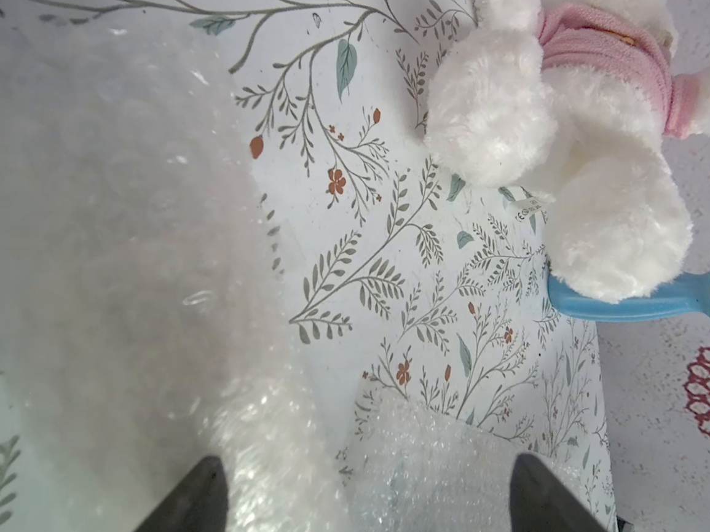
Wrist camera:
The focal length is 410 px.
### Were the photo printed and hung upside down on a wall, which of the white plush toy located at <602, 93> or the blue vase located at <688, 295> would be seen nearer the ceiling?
the blue vase

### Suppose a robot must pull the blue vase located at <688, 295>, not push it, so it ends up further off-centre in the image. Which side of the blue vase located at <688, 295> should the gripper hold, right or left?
right

